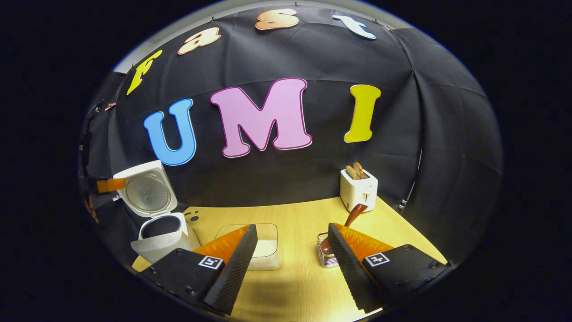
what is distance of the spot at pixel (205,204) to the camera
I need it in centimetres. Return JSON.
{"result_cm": 70.3}
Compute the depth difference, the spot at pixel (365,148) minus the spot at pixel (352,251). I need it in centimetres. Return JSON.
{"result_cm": 53.0}
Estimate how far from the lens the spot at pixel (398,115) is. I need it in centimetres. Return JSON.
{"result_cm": 51.6}
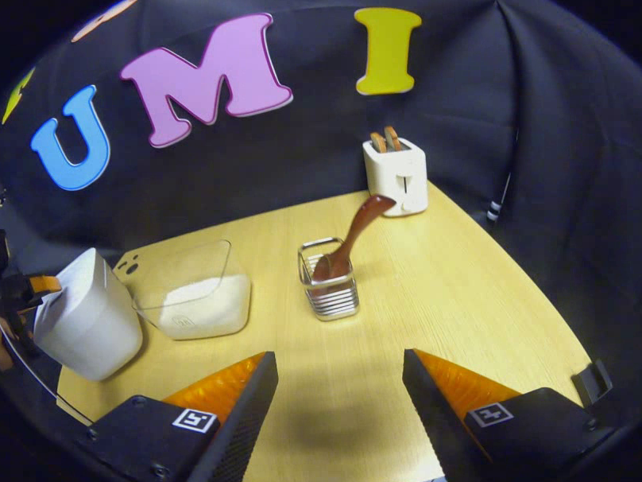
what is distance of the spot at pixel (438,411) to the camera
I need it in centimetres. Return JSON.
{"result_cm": 7.6}
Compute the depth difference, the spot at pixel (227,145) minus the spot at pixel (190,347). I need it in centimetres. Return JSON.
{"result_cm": 16.8}
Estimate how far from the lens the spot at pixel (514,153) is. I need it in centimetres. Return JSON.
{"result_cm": 54.4}
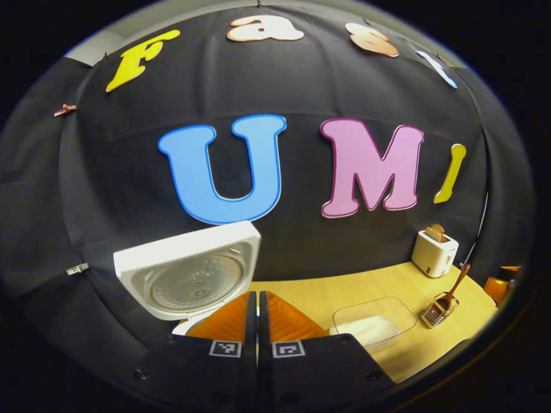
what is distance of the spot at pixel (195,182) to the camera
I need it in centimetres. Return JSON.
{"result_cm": 45.7}
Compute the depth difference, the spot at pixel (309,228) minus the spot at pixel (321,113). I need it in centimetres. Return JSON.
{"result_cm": 13.8}
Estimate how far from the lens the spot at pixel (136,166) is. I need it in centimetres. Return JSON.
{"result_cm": 42.5}
